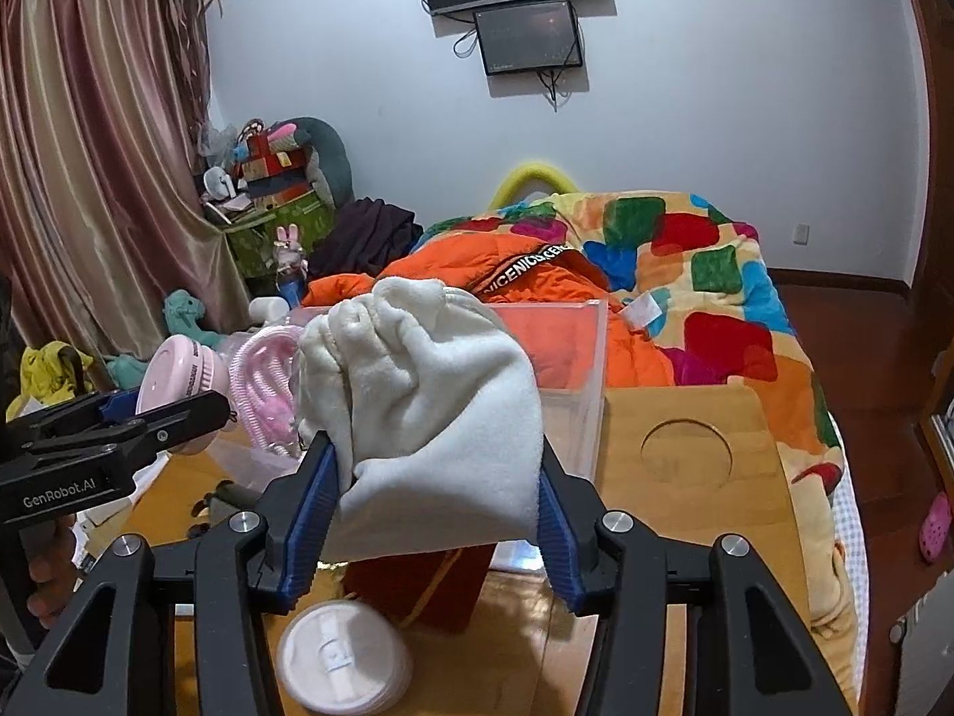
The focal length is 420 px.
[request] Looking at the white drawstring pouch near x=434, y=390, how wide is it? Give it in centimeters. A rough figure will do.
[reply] 7 centimeters
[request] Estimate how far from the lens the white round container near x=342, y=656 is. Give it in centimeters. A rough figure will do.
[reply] 15 centimeters
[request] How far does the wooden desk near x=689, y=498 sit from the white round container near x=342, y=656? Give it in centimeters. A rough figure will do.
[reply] 22 centimeters
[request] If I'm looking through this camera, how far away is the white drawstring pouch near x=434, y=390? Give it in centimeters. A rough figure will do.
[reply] 11 centimeters
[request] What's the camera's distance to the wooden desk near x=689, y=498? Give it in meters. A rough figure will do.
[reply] 0.21 meters
